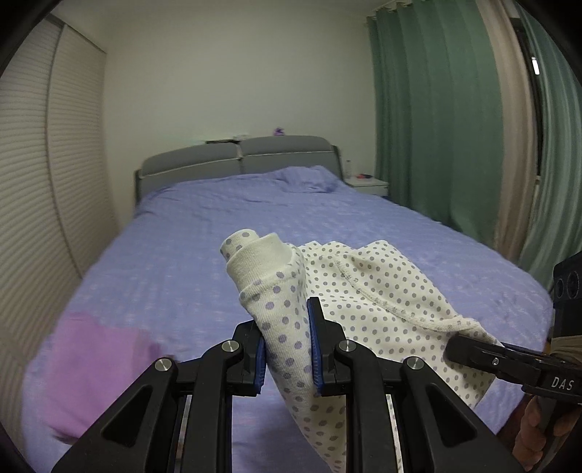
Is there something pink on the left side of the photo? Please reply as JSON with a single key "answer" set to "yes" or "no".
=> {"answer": "yes"}
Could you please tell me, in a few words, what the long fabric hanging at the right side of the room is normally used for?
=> Covering a window and blocking light
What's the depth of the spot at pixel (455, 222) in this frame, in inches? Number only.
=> 55
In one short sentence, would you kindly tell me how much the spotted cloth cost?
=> I'm sorry, but the photo doesn't show what the spotted cloth cost.
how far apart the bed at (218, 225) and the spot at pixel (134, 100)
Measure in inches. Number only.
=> 71
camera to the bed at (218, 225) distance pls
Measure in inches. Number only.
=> 39
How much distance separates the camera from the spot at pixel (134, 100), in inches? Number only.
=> 55
